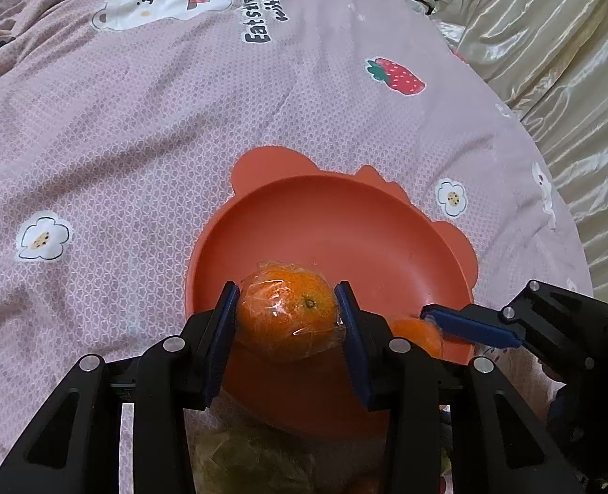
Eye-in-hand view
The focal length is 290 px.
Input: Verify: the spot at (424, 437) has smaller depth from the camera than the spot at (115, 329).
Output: yes
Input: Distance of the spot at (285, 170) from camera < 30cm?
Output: yes
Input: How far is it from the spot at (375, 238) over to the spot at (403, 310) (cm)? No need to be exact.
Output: about 4cm
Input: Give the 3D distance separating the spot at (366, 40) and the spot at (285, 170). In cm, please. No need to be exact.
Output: about 24cm
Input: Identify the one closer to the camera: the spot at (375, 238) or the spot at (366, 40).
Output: the spot at (375, 238)
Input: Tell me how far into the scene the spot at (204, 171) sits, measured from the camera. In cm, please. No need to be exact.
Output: about 14cm
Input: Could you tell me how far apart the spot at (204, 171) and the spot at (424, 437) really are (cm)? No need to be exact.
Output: about 15cm
